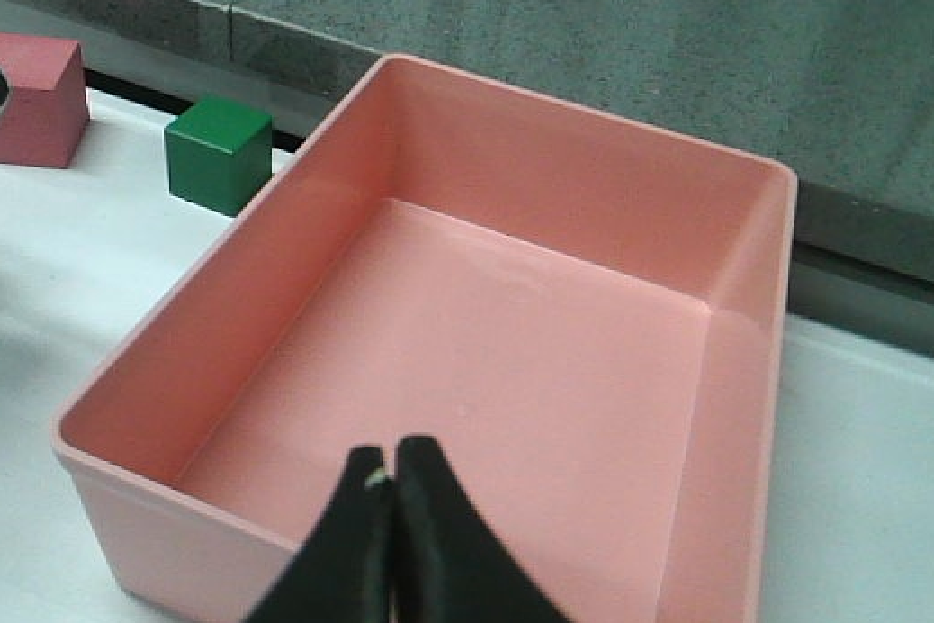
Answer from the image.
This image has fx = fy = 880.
(1) Is the list [the green cube at (220, 143), the pink cube at (40, 126)] already sorted by image x from smallest to largest, with x growing rightward?
A. yes
B. no
Solution: B.
(2) For the pink cube at (40, 126) to have a smaller x coordinate than the green cube at (220, 143), which way must the x-axis increase across the image: left or right?
A. right
B. left
Solution: A.
